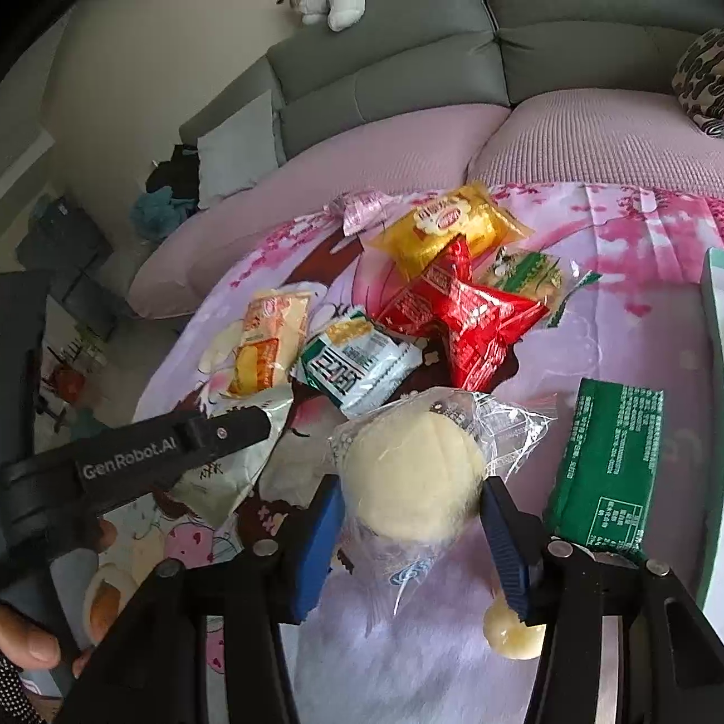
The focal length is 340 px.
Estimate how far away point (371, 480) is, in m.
0.11
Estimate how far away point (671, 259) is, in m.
0.18
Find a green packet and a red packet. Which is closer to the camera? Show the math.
Green packet: pixel (598, 504), depth ≈ 11.2 cm
Red packet: pixel (480, 320), depth ≈ 16.6 cm
Comparison: 11.2 < 16.6
Answer: green packet
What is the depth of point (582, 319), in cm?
18.3
